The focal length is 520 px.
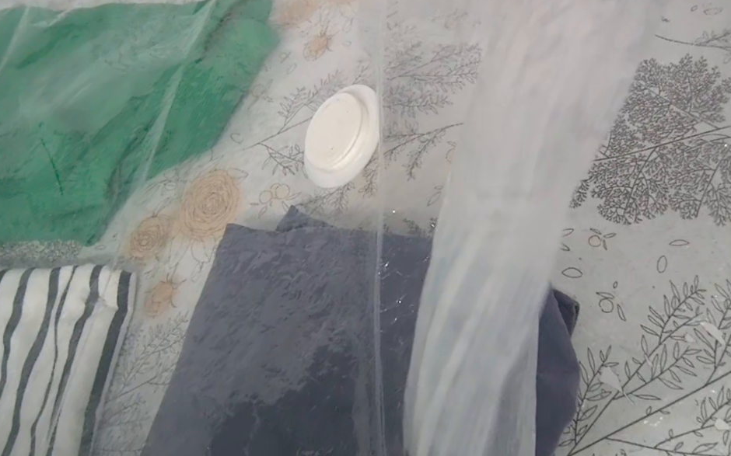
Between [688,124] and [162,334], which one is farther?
[162,334]

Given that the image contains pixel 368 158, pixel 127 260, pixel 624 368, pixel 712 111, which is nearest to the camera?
pixel 624 368

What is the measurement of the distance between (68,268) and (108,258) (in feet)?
0.09

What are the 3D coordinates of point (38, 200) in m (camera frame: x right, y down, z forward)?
(-0.200, -0.018, 0.344)

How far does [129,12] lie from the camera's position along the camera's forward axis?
0.40 m

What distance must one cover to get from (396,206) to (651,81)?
0.14m

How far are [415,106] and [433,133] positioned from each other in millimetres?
22

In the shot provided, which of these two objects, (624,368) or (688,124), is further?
(688,124)

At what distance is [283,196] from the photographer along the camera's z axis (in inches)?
12.13

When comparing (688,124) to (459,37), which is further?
(459,37)

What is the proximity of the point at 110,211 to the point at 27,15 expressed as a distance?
7.58 inches

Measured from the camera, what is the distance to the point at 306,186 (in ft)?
1.00

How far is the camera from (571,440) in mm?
216

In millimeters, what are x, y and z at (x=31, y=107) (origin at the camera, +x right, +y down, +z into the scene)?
(-223, -78, 370)

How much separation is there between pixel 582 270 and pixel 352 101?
16.1 centimetres

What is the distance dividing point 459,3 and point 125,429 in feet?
0.95

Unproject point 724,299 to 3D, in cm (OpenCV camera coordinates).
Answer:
(15.1, 2.8, 21.2)

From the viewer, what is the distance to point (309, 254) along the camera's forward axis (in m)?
0.27

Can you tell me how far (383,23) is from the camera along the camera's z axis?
0.33m

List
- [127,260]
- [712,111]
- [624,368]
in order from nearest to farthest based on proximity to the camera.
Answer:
[624,368] < [712,111] < [127,260]

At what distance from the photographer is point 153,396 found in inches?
11.41

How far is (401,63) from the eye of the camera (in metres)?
0.31

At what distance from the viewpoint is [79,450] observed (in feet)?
0.96
